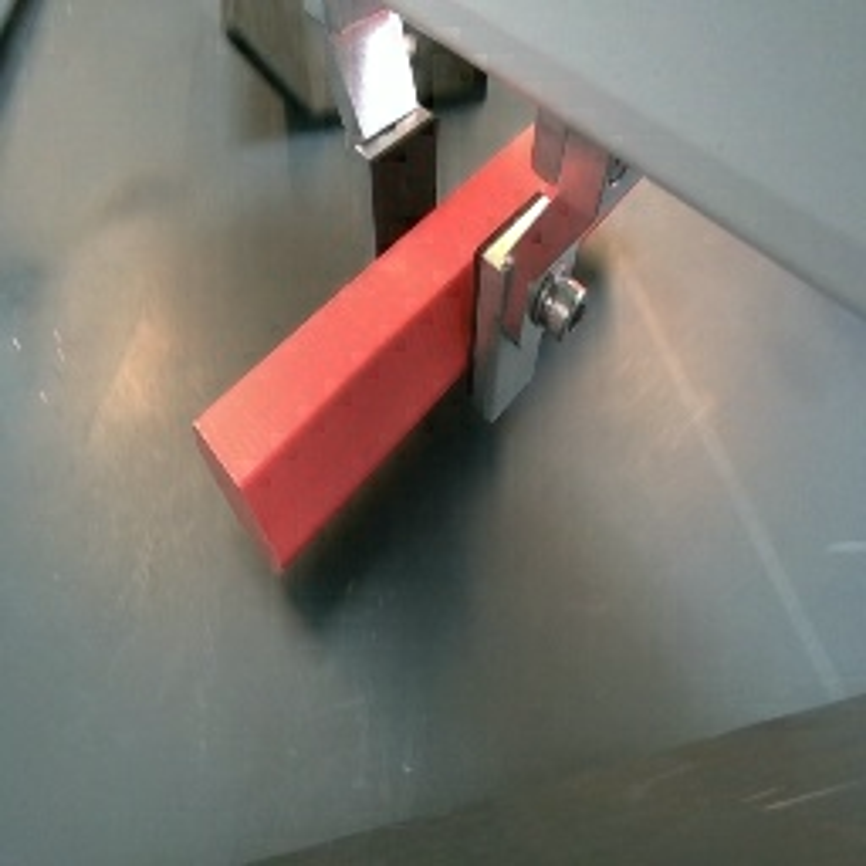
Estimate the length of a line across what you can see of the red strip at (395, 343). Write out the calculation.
Real size ≈ 3.5 cm
Edges: (342, 290), (443, 390)
Size in pixels = sqrt((443 - 342)^2 + (390 - 290)^2) = 142 px
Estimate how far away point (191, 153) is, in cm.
22.4
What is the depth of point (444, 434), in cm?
15.4
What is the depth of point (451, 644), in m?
0.126
